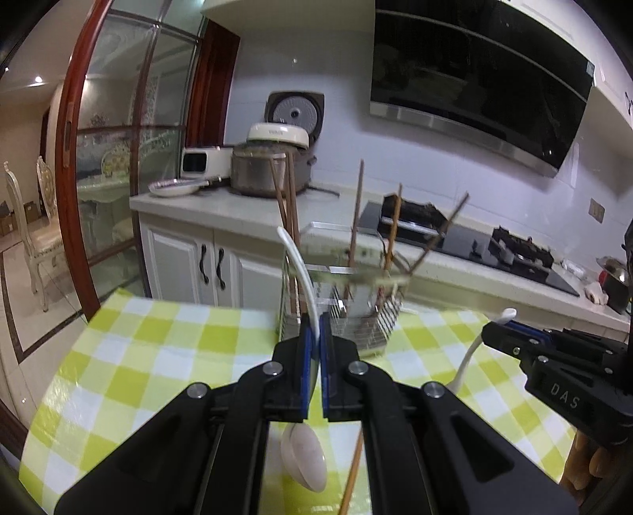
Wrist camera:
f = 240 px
What's the depth of the spot at (346,166) in this frame? Use a full sentence.
Answer:
In camera coordinates, the spot at (346,166) has a depth of 100.7 cm.
Tell me the distance from the viewpoint to the spot at (351,120). Use a full sentence.
Answer:
Measured from the camera, the spot at (351,120) is 92.2 cm away.
Tell me which of the spot at (341,371) and the checked counter at pixel (131,357) sits nearer to the lens. Use a full sentence.
Answer:
For the spot at (341,371) versus the checked counter at pixel (131,357), closer to the camera is the spot at (341,371).
Is the distance from the camera to the spot at (349,370) greater than the distance to the spot at (167,247)? Write 1 for yes and 0 for no.
Answer:
0
